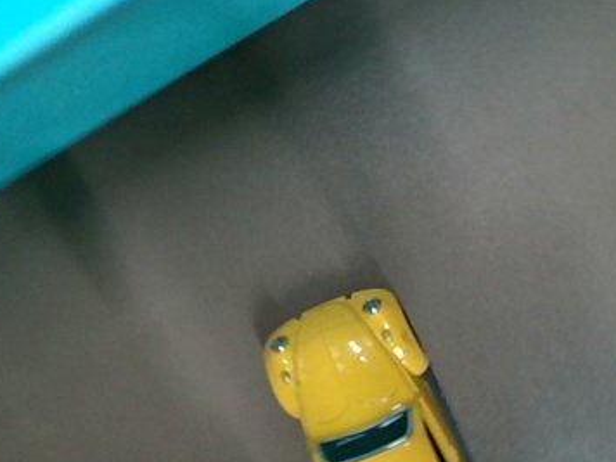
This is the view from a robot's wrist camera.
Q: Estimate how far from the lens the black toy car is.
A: No black toy car in view, so I can't say.
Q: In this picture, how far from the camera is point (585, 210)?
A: Depth: 20.5 centimetres.
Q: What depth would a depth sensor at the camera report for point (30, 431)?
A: Approximately 23.9 centimetres.
